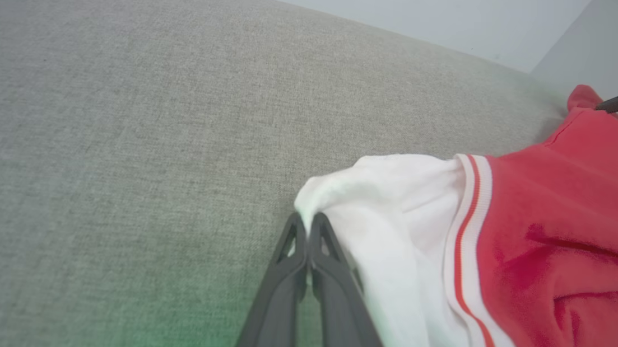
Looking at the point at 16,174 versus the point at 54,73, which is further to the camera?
the point at 54,73

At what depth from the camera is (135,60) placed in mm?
167

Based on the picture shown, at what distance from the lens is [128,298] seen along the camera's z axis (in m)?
0.097

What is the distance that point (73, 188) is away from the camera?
4.43 inches

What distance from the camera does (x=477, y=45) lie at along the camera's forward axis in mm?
561

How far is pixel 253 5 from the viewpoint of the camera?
0.834ft

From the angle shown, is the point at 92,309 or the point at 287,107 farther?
the point at 287,107

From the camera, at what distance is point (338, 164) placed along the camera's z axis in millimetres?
149

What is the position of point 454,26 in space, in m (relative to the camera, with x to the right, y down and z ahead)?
(0.285, -0.290, 0.533)

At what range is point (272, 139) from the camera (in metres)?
0.151

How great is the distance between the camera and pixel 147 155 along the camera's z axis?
0.129 m

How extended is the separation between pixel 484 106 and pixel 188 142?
0.744ft

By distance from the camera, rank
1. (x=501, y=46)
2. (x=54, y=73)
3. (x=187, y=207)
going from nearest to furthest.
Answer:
(x=187, y=207) → (x=54, y=73) → (x=501, y=46)

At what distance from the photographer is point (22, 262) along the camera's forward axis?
95 millimetres

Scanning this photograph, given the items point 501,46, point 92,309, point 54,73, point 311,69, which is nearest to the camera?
point 92,309

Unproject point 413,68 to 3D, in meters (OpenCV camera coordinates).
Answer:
(0.091, -0.092, 0.241)

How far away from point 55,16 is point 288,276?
0.251 m

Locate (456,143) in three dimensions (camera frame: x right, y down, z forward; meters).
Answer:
(0.098, -0.020, 0.183)

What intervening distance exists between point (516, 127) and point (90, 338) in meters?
0.284

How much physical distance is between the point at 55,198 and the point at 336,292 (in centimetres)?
11.9

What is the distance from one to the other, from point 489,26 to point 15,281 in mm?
716

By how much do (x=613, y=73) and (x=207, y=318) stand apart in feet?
3.101
